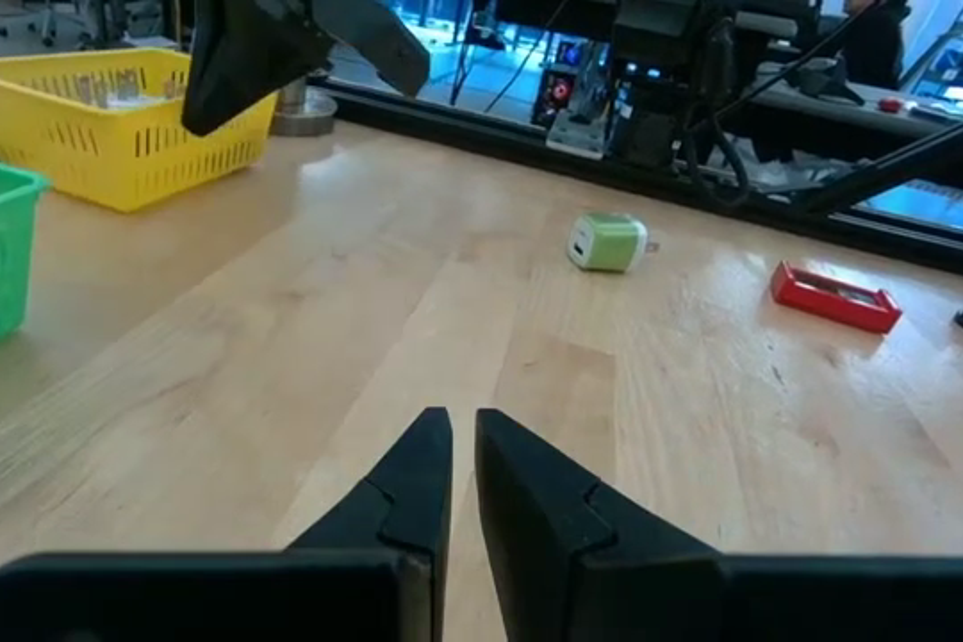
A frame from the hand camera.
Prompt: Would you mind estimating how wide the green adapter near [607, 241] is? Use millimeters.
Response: 33 millimeters wide.

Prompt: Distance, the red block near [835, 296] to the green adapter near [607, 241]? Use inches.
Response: roughly 5.6 inches

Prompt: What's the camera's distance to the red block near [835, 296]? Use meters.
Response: Maybe 0.338 meters.

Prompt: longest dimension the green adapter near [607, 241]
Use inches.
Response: About 2.0 inches.

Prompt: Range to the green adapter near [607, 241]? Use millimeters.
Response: Close to 332 millimeters.

